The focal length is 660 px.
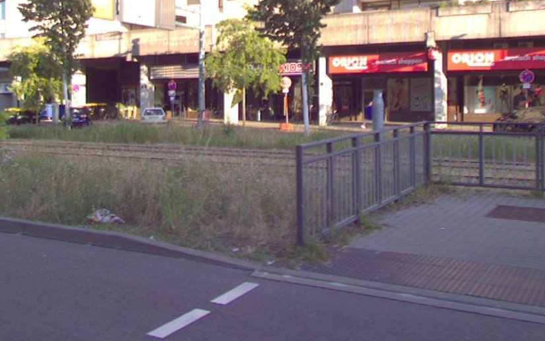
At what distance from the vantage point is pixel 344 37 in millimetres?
38807

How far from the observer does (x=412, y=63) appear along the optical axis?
3855 centimetres

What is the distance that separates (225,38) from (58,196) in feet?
91.7

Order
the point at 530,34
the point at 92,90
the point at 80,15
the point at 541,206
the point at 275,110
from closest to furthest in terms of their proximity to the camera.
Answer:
the point at 541,206
the point at 80,15
the point at 530,34
the point at 275,110
the point at 92,90

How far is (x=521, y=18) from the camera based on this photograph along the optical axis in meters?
34.2

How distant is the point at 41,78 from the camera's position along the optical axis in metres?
43.2

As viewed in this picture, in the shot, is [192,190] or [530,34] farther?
[530,34]

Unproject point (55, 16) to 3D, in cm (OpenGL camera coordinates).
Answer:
(-814, 557, -2380)

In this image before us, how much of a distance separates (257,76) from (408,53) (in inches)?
360

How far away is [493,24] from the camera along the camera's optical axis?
34838mm

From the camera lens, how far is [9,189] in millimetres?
8446

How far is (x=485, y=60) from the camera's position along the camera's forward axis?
36.6m

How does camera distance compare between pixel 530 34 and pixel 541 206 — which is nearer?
pixel 541 206

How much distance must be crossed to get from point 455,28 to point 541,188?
87.5ft

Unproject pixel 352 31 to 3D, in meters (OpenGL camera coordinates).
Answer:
(4.68, 7.95, -38.49)

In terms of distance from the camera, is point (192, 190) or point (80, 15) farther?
point (80, 15)

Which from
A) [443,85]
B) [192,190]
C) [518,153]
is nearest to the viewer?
[192,190]

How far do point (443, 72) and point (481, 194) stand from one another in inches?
1180

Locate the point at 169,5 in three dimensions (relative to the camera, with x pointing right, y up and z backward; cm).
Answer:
(-561, 871, -3498)

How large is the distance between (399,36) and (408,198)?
3045cm

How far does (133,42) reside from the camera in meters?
46.4

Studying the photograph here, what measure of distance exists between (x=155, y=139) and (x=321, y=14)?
21.0ft

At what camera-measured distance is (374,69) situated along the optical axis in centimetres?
3961
